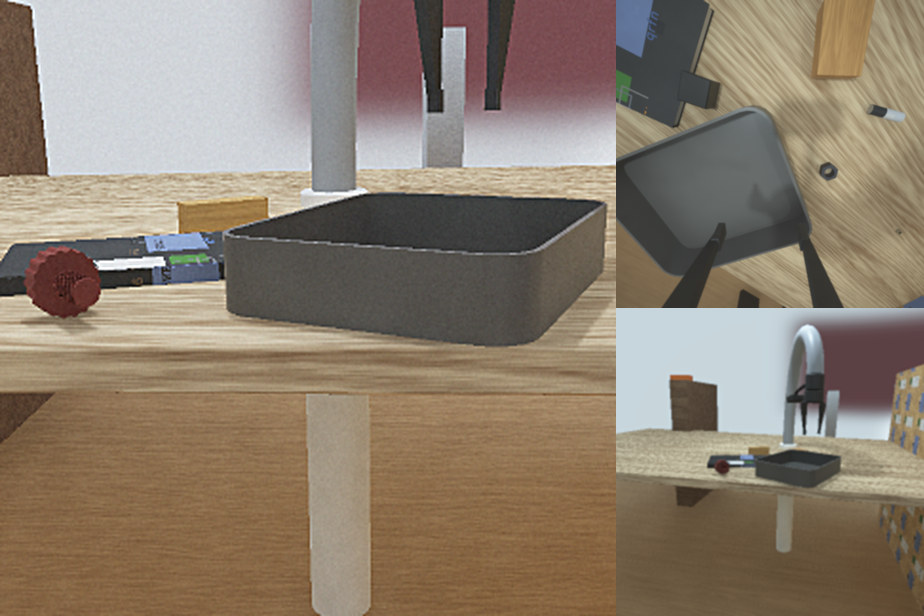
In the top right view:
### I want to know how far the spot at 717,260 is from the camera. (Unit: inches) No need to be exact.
11

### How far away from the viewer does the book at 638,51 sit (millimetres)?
200

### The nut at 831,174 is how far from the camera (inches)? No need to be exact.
10

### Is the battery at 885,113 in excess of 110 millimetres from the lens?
Yes.

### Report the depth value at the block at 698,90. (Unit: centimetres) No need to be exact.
19

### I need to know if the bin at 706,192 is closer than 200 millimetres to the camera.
No.

